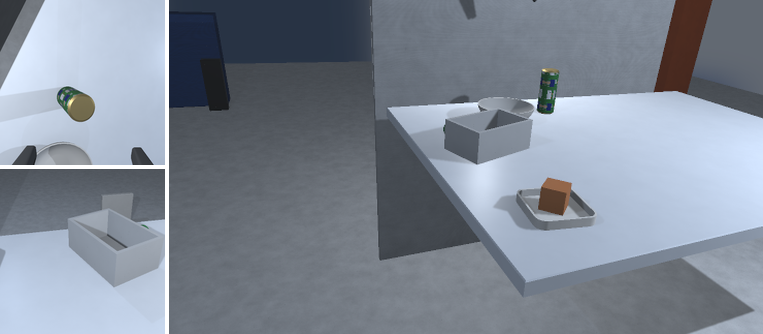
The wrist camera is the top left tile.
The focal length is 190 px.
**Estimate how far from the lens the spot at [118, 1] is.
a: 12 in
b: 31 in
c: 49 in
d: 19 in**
d

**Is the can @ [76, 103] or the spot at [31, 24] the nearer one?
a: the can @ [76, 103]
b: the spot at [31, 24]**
a

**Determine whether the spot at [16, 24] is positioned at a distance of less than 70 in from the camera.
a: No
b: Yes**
b

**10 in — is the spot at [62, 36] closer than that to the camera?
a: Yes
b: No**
b

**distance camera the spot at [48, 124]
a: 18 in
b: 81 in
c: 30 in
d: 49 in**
a

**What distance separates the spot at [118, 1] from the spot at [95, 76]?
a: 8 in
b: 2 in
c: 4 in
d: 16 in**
a

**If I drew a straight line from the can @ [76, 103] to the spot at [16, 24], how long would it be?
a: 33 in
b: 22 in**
a

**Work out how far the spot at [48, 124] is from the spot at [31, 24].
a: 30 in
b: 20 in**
a

